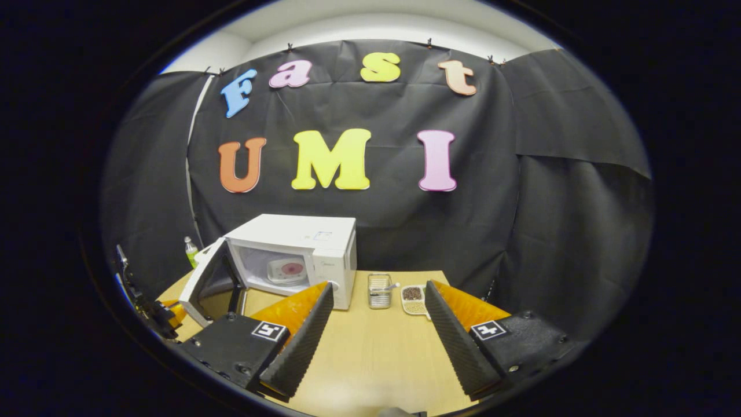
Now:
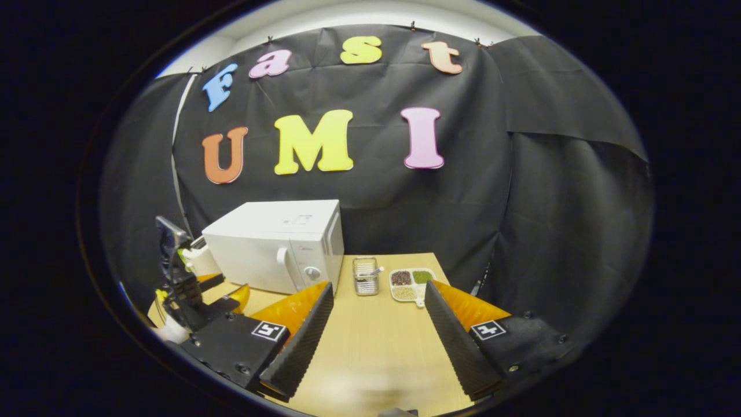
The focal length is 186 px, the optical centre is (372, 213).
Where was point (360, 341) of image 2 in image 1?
[373, 352]
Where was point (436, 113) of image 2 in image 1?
[451, 136]
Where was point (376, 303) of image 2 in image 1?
[388, 315]
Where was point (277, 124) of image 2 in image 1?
[296, 138]
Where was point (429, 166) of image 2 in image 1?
[442, 189]
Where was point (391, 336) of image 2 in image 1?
[402, 347]
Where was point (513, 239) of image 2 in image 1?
[518, 258]
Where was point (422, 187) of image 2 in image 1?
[434, 208]
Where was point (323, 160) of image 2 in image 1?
[340, 178]
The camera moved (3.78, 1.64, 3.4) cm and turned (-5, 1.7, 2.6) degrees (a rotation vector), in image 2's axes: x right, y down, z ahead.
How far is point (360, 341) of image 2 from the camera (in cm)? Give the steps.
Same point in image 1: (373, 352)
Lens distortion: too large to triangulate
Estimated depth ≈ 34.5 cm
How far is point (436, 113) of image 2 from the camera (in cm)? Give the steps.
Same point in image 1: (451, 136)
Lens distortion: too large to triangulate
Estimated depth ≈ 64.7 cm
